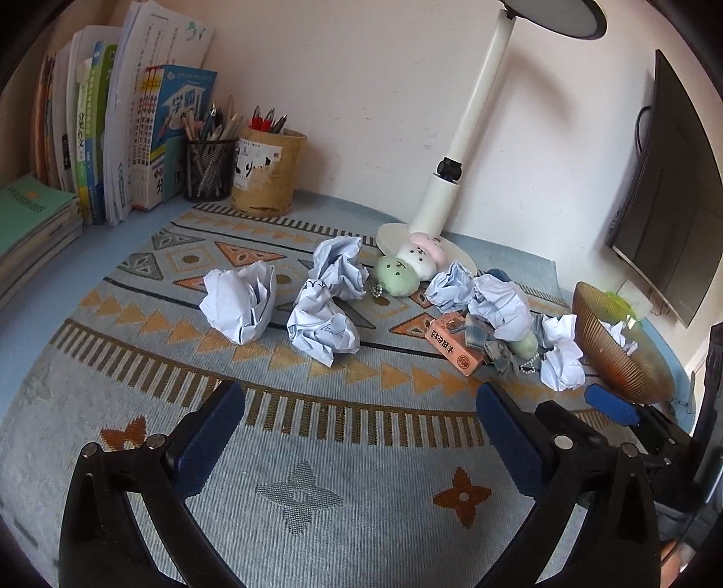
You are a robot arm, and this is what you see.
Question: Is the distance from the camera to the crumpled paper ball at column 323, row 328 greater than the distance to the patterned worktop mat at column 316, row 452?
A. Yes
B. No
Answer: A

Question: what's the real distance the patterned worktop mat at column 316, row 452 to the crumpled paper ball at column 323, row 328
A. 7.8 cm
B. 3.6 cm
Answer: A

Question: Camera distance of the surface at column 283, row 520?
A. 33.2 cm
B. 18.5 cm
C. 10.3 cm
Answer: C

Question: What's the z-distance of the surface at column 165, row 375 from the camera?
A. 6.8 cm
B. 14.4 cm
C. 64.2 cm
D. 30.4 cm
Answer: B

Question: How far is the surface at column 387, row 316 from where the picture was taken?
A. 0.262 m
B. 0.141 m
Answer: A

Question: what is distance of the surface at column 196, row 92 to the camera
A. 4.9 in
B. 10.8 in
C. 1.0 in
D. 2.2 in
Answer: B

